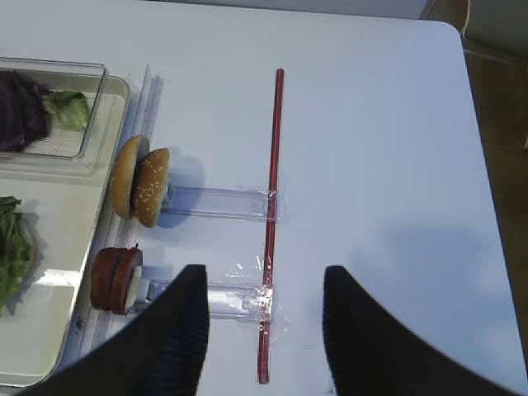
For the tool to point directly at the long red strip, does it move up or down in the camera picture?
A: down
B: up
A
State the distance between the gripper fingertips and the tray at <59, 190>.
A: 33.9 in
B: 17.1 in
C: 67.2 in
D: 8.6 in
B
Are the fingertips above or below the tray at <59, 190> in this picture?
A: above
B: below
B
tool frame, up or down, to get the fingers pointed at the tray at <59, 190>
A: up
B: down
B
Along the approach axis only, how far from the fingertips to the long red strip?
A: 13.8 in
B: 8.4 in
B
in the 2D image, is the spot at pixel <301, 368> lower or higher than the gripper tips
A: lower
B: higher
A
